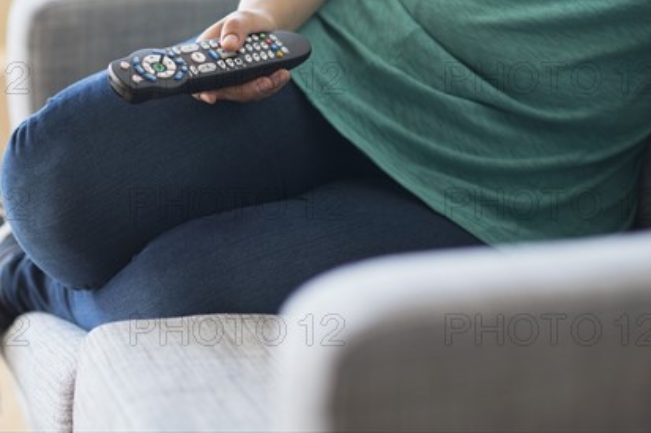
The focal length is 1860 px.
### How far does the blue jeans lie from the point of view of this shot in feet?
6.0ft

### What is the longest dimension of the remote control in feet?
0.6ft

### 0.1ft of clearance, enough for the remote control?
No

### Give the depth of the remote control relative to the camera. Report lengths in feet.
5.9ft

